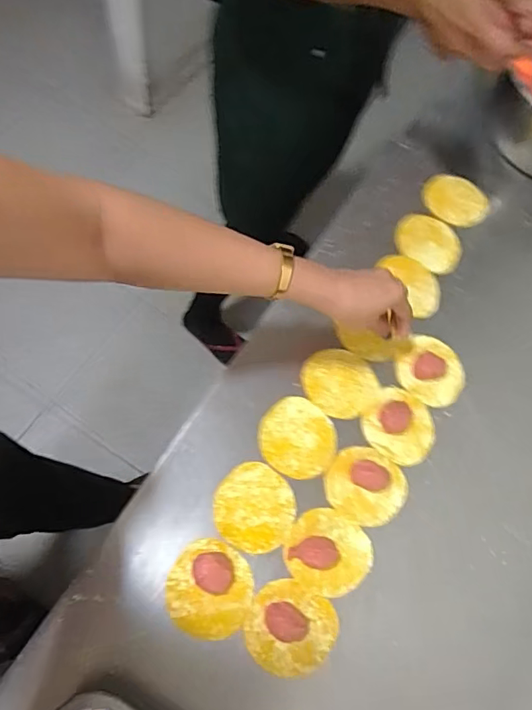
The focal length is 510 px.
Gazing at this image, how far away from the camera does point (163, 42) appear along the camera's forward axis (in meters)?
1.670

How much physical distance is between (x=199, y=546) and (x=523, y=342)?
0.588m

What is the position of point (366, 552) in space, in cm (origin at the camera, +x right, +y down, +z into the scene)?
(10.4, 20.3, 52.5)

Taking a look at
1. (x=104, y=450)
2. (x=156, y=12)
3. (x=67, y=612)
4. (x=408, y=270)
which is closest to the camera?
(x=67, y=612)

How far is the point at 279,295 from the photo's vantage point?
0.459 metres

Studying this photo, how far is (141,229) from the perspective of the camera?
37.8 centimetres

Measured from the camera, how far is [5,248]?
0.288 metres

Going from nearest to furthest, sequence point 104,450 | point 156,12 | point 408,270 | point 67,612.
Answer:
point 67,612 < point 408,270 < point 104,450 < point 156,12

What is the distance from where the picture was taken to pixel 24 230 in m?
0.291

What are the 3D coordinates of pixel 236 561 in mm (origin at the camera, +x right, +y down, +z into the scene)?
(-29, 204, 504)

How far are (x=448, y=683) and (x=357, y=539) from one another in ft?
1.207

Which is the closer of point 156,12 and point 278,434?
point 278,434

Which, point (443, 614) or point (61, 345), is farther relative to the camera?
point (61, 345)

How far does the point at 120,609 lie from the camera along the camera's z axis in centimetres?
48.0

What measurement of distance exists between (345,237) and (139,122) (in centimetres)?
152.3

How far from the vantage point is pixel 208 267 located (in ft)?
1.370

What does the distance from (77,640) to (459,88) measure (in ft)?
3.090

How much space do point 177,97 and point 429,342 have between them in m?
1.533

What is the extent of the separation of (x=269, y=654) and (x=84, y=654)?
168 mm

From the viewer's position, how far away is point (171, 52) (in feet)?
5.530

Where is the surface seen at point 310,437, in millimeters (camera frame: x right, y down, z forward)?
(49, 91, 563)

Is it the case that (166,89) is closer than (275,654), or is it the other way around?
(275,654)

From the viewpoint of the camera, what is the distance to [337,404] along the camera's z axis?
0.583 m
